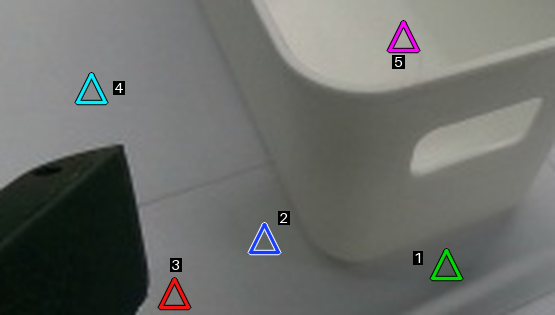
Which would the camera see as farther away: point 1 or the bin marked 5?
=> The bin marked 5
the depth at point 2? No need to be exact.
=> 23 centimeters
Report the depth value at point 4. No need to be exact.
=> 28 centimeters
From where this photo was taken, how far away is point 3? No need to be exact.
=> 22 centimeters
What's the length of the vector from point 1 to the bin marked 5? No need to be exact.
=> 12 centimeters
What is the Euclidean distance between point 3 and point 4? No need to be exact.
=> 10 centimeters
